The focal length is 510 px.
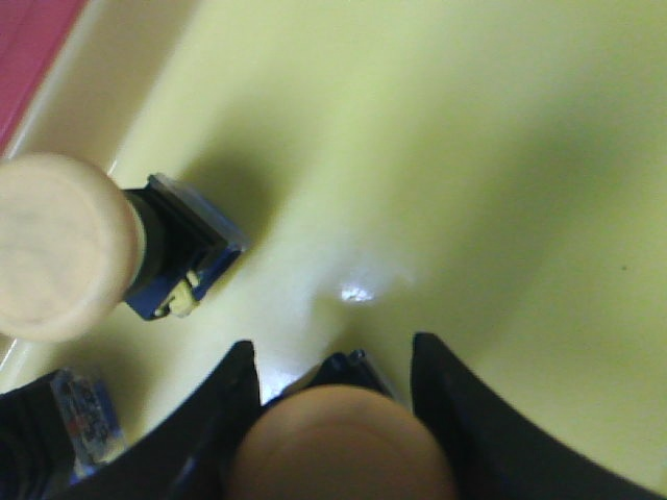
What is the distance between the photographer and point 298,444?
86 mm

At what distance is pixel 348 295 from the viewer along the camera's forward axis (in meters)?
0.17

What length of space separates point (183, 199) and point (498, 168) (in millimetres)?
97

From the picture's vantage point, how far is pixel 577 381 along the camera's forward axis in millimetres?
155

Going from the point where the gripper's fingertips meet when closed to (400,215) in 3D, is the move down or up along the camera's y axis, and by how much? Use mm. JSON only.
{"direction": "up", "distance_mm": 39}

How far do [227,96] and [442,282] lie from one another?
95 millimetres

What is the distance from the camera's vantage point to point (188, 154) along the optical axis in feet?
0.58

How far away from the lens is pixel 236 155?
0.575 ft

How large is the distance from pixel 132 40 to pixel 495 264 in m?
0.14

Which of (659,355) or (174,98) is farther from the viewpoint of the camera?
(174,98)

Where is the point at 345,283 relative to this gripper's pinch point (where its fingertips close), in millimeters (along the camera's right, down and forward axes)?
(2, -17, 51)

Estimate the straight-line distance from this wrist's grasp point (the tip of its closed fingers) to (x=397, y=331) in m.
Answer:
0.05

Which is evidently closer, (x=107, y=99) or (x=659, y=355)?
(x=659, y=355)

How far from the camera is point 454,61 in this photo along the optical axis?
165 mm

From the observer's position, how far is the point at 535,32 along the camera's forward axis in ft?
0.53

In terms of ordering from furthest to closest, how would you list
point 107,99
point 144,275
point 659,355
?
point 107,99 > point 659,355 > point 144,275

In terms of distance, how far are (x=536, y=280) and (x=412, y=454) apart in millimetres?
91

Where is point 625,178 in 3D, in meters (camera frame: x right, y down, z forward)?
(0.088, -0.018, 0.155)

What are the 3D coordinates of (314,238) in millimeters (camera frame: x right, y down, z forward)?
(-5, 0, 170)

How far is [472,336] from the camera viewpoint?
6.31 inches

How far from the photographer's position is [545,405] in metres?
0.16

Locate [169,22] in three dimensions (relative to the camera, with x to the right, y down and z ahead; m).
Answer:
(-0.055, -0.074, 0.177)

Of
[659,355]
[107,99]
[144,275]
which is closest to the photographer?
[144,275]

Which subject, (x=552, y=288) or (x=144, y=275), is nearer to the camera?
(x=144, y=275)

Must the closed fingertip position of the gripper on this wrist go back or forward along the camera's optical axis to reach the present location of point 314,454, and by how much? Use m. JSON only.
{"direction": "back", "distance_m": 0.031}

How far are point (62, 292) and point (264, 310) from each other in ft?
0.26

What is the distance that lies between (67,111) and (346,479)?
5.53 inches
